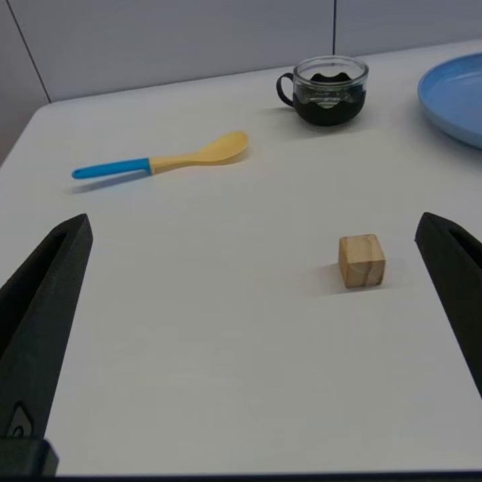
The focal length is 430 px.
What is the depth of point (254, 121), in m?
0.49
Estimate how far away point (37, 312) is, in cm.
8.3
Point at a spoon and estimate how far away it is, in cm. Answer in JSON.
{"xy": [219, 152], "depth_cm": 43.7}
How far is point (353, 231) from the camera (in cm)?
33.6
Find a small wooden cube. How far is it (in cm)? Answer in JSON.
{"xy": [362, 256], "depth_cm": 28.3}
